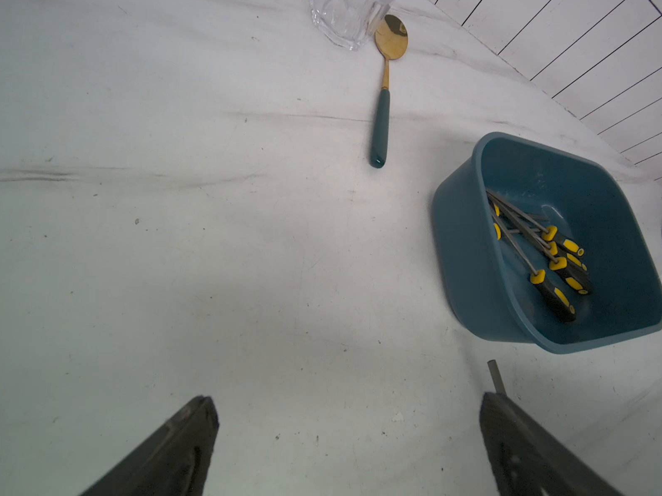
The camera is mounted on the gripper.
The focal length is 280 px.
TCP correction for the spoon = 5.4 cm right; 14.2 cm up
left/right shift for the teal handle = 4.1 cm right
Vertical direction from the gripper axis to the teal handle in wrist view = Up
